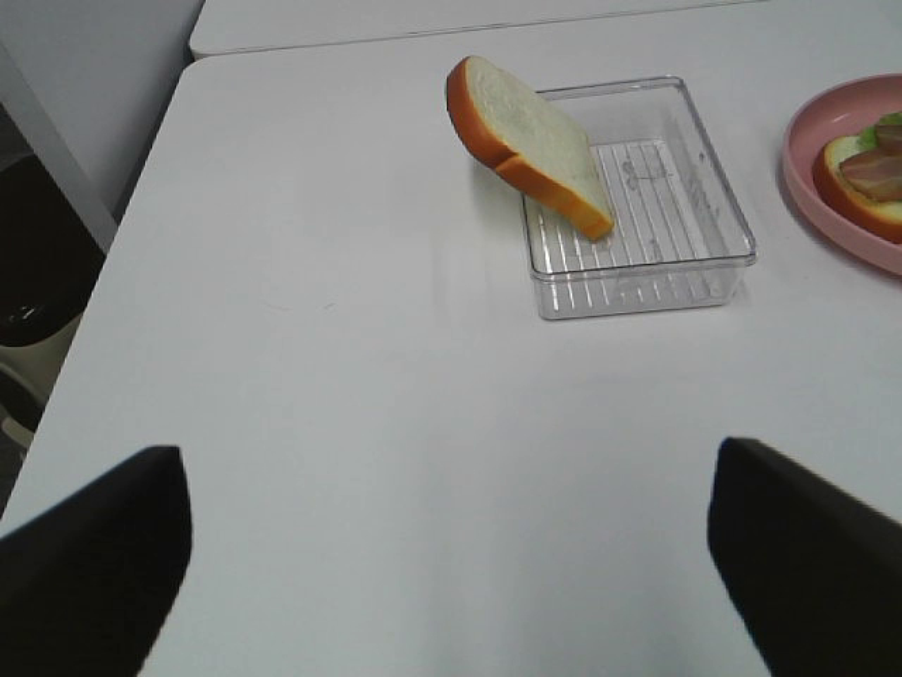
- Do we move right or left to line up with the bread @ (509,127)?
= right
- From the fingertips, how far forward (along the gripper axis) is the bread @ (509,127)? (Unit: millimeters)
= 352
